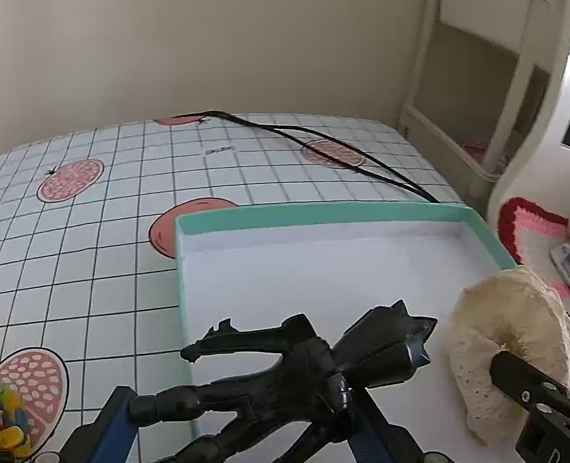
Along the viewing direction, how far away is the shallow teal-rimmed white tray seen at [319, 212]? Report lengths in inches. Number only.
8.9

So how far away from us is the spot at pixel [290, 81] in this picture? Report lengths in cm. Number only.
47.2

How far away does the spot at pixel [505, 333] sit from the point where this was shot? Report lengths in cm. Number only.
15.0

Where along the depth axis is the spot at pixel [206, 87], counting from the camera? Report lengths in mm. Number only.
447

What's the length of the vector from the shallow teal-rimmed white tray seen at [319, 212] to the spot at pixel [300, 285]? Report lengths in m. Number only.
0.052

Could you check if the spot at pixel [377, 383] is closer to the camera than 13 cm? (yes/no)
yes

